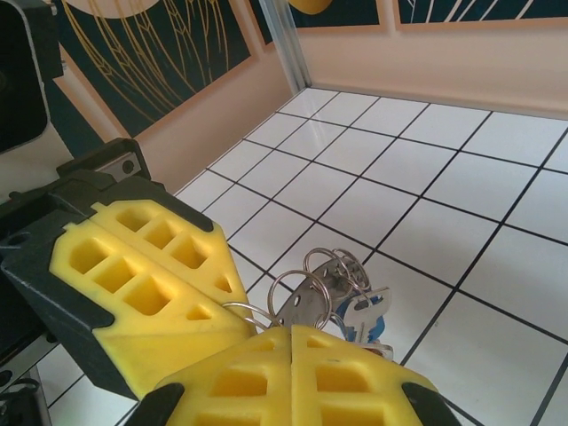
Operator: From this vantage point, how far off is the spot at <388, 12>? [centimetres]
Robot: 58.3 centimetres
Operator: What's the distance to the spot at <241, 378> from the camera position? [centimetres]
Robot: 7.2 centimetres
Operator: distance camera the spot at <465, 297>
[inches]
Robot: 13.6 inches
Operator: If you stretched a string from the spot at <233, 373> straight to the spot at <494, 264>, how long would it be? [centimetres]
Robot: 36.5 centimetres
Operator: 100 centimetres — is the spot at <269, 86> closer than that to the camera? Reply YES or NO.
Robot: YES
